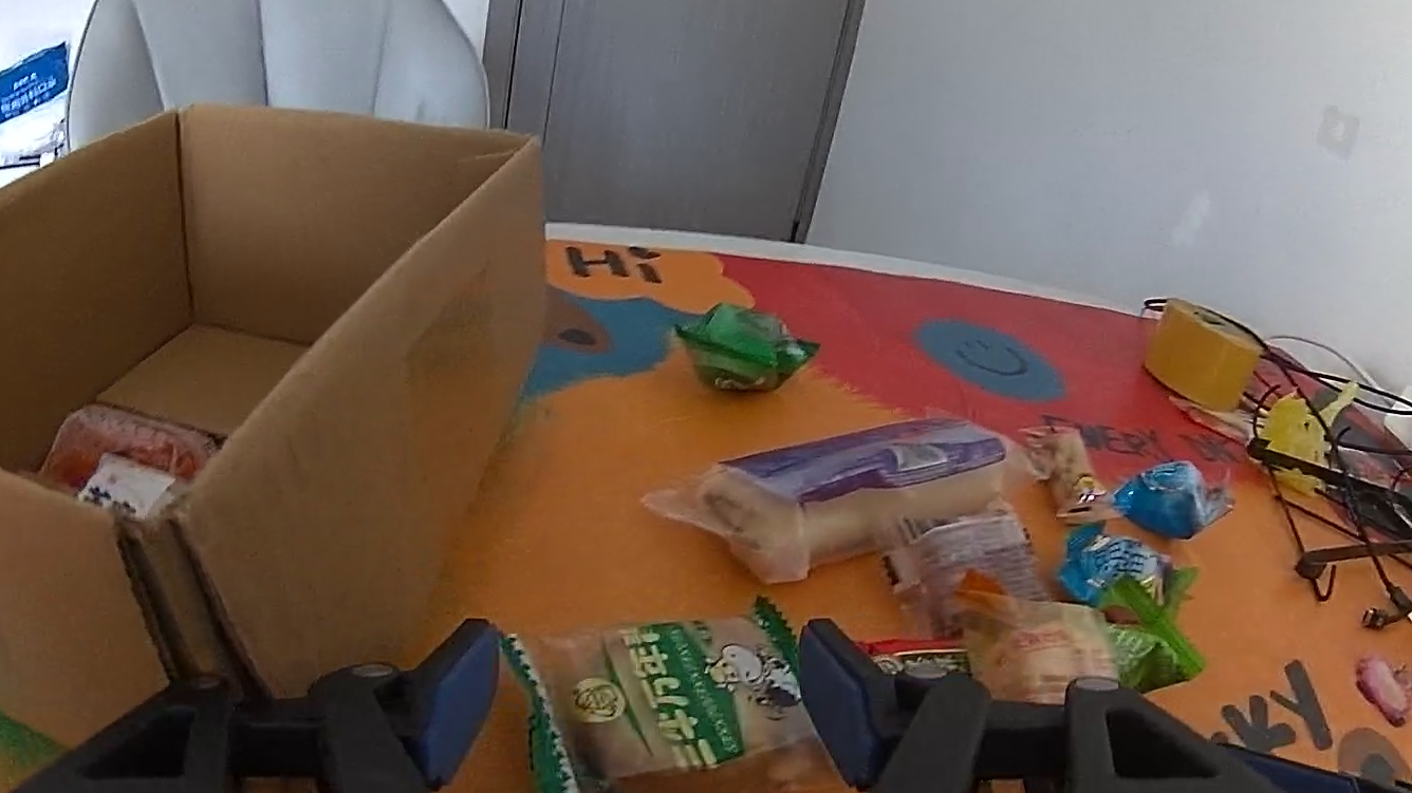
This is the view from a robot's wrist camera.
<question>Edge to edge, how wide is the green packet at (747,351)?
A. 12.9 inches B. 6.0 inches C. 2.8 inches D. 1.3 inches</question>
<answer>D. 1.3 inches</answer>
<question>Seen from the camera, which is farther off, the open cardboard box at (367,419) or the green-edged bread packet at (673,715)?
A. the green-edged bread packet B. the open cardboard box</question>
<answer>A. the green-edged bread packet</answer>
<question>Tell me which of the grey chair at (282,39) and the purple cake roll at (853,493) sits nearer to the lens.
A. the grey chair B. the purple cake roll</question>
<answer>B. the purple cake roll</answer>
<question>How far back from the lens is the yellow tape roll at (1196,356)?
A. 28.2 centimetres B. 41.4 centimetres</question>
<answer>B. 41.4 centimetres</answer>
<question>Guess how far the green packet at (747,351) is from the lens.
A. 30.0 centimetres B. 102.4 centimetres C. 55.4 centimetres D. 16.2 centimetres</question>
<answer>A. 30.0 centimetres</answer>
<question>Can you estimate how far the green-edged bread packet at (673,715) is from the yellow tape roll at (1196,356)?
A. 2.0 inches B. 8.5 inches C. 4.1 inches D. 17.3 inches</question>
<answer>D. 17.3 inches</answer>
